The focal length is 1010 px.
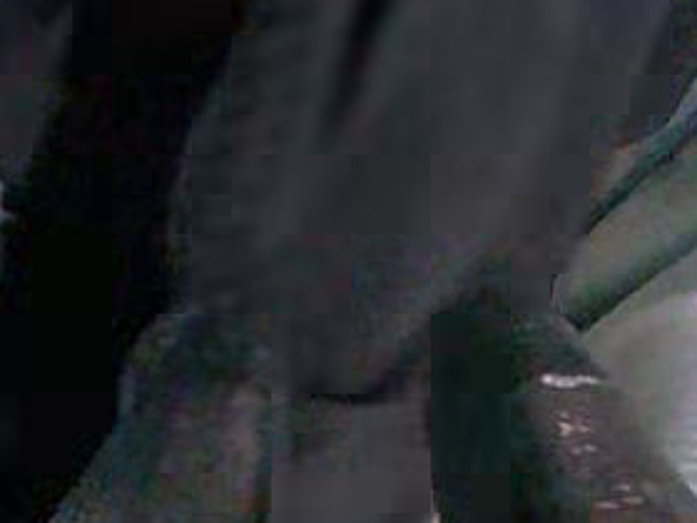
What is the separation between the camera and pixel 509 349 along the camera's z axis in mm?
75

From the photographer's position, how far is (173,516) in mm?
63

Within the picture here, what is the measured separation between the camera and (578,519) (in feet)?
0.203

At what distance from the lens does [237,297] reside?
0.089 metres

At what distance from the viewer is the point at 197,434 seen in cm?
7.2

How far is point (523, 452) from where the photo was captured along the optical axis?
6.8 centimetres

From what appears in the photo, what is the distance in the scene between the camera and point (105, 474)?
2.66 inches
